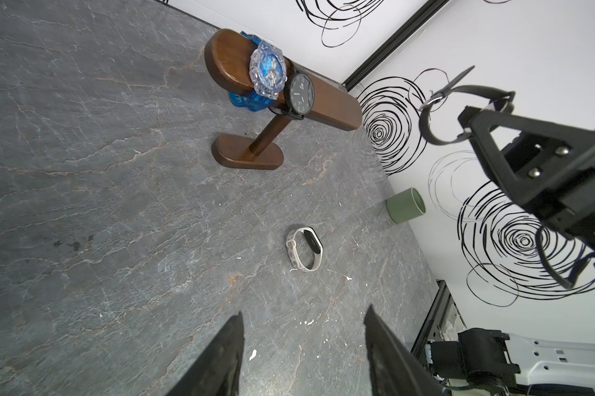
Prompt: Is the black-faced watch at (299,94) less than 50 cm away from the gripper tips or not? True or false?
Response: true

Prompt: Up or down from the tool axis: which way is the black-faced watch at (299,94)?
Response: up

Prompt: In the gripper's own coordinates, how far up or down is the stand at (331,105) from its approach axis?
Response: up by 5.3 cm

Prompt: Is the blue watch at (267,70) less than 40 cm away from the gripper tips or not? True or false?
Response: true

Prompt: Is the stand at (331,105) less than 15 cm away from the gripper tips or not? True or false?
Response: false

